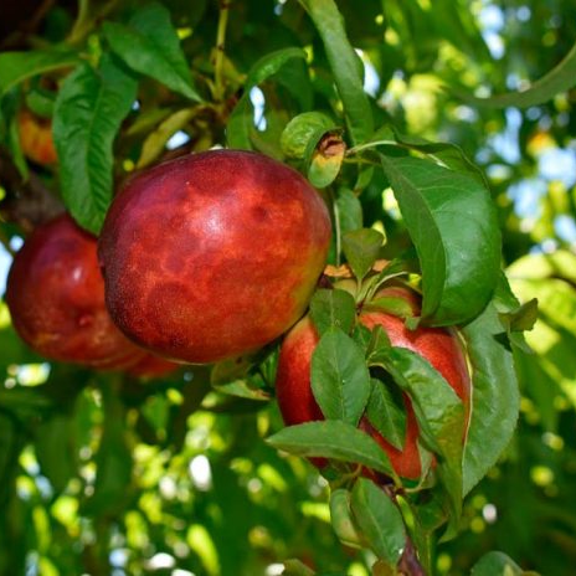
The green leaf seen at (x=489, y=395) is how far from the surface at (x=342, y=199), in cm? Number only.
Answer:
8.9
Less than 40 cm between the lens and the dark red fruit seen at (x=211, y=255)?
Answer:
nope
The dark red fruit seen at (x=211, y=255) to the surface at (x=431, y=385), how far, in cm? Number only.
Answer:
7.7
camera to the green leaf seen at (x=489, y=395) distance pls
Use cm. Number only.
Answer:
51.0
